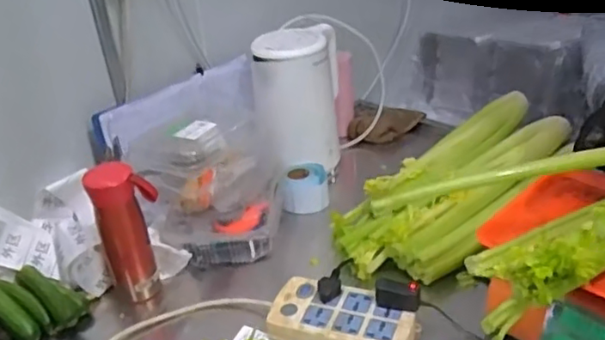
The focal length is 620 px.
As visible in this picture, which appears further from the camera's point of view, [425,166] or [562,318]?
[425,166]

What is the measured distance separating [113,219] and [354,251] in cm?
33.4

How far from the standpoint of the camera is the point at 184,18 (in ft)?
3.201

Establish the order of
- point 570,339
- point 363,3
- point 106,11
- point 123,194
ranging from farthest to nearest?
1. point 363,3
2. point 106,11
3. point 123,194
4. point 570,339

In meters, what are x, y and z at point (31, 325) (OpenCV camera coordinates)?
(-0.356, 0.205, 0.809)

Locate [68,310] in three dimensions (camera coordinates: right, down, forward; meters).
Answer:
(-0.308, 0.185, 0.812)

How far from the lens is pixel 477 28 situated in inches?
52.21

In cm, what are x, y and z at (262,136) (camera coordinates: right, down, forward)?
(-6.7, -5.6, 104.0)

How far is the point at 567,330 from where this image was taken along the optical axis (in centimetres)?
69.6

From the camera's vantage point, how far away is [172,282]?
90.6 cm

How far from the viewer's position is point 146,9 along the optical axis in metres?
0.914

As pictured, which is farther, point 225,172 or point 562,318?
point 225,172

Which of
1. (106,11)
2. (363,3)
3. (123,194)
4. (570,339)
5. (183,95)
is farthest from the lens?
(363,3)

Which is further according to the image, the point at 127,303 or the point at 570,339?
the point at 127,303

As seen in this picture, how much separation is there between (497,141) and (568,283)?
0.450m

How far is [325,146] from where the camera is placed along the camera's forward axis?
1078mm

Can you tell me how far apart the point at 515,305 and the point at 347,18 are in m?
0.822

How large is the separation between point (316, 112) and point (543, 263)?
52.7 cm

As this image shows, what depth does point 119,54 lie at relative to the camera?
931 mm

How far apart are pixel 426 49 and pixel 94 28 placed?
2.731 feet

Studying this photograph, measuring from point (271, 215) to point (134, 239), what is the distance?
210 millimetres

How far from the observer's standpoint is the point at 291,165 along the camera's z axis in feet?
3.427

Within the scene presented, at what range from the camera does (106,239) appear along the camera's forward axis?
2.689 feet
